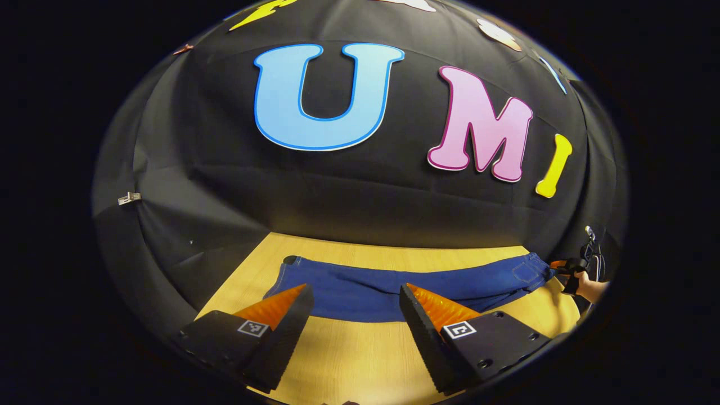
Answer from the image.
Could you estimate how far the point at <262, 129> is from the camera, in metres? A rough figure will do.
Answer:
0.32m from the camera.
Could you estimate how far the point at <441, 289> is from the camera, in metres? A rough figure will do.
Answer:
0.43m from the camera.
Could you estimate how far the point at <360, 286> is from the camera, in metres? A rough figure will do.
Answer:
0.43m from the camera.
Could you estimate how far the point at <411, 201> is from the camera, in metres? A rough figure will do.
Answer:
0.47m from the camera.
